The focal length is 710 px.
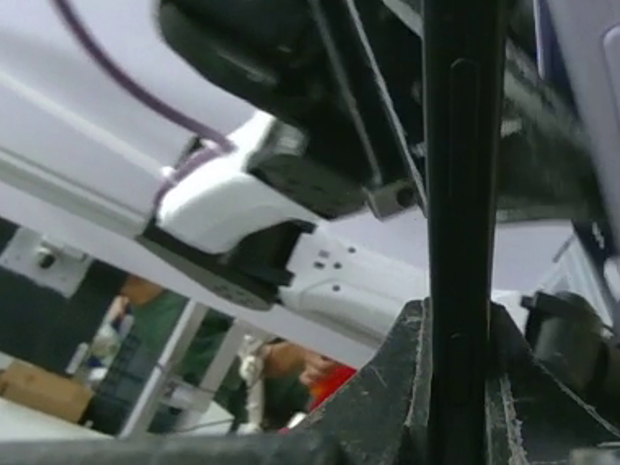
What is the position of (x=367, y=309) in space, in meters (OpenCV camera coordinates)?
(0.048, 0.061, 0.569)

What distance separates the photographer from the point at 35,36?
926 mm

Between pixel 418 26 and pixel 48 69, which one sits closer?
pixel 418 26

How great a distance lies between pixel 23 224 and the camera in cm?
113.6

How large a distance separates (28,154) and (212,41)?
0.81m

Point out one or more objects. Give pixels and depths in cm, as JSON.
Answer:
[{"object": "phone", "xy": [464, 70], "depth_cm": 7.4}]

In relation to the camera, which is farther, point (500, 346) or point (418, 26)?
point (418, 26)

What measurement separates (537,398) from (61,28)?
0.92 meters

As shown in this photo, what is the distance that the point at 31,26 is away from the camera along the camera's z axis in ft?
3.01

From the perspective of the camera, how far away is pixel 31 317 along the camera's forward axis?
4.136 ft

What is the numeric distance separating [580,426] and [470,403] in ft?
0.09

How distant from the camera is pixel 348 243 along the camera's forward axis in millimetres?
582

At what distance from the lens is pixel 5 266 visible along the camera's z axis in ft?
4.10

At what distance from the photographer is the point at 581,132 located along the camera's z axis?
0.14m

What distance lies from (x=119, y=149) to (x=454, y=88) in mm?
949

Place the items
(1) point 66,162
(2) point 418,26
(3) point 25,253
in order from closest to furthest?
(2) point 418,26
(1) point 66,162
(3) point 25,253

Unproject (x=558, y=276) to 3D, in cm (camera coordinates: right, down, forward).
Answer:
(31.0, 5.6, 84.6)

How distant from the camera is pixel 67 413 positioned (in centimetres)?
313.9
